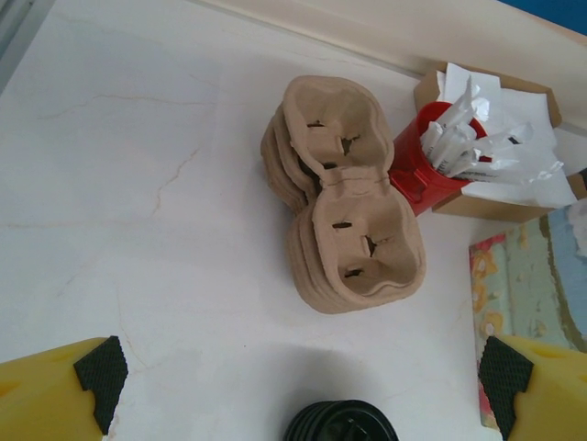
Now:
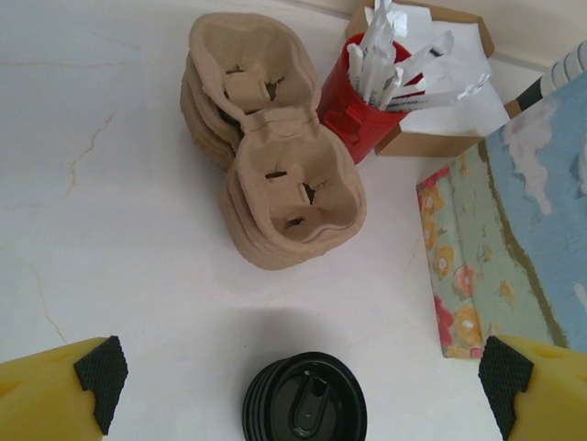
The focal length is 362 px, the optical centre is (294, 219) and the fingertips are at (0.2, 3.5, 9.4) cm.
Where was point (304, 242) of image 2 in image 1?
[365, 295]
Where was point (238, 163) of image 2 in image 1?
[315, 215]
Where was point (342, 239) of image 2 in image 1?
[400, 296]
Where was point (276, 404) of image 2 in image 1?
out of view
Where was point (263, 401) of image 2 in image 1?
[309, 439]
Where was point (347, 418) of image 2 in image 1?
out of view
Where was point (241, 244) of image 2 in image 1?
[303, 286]
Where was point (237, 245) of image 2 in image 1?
[297, 285]
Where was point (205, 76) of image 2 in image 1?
[295, 133]
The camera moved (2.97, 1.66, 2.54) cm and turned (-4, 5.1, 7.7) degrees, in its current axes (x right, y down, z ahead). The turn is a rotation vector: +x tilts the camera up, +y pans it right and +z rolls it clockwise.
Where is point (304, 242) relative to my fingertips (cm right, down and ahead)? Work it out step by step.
In image 1: (365, 295)
Lens distortion: small
Corrected for the turn = (365, 295) rotated by (4, -5.1, -7.7) degrees = (339, 260)
Shift in x = 339 - 304 = 35 px
Pixels from centre = 339 - 294 = 45 px
Depth = (focal length × move right - pixels from centre × move ahead) / shift = (362 × 2.97 - 45 × 2.54) / 35 = (1075.14 - 114.3) / 35 = 960.84 / 35 = 27.5 cm
Right of the camera = (x - centre x) × depth / focal length = (304 - 294) × 27.5 / 362 = 0.8 cm
Down from the camera = (y - centre y) × depth / focal length = (242 - 219) × 27.5 / 362 = 1.7 cm
From the fingertips = (right, down, depth) - fingertips = (0.8, 1.7, 27.5) - (0.2, 3.5, 9.4) = (0.6, -1.8, 18.1) cm
Between the fingers? no
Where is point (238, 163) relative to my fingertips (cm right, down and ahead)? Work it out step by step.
In image 1: (315, 215)
Lens distortion: small
Corrected for the turn = (315, 215) rotated by (4, -5.1, -7.7) degrees = (280, 189)
Shift in x = 280 - 238 = 42 px
Pixels from centre = 280 - 294 = -14 px
Depth = (focal length × move right - pixels from centre × move ahead) / shift = (362 × 2.97 - (-14) × 2.54) / 42 = (1075.14 - (-35.56)) / 42 = 1110.7 / 42 = 26.4 cm
Right of the camera = (x - centre x) × depth / focal length = (238 - 294) × 26.4 / 362 = -4.1 cm
Down from the camera = (y - centre y) × depth / focal length = (163 - 219) × 26.4 / 362 = -4.1 cm
From the fingertips = (right, down, depth) - fingertips = (-4.1, -4.1, 26.4) - (0.2, 3.5, 9.4) = (-4.3, -7.6, 17.0) cm
Between the fingers? no
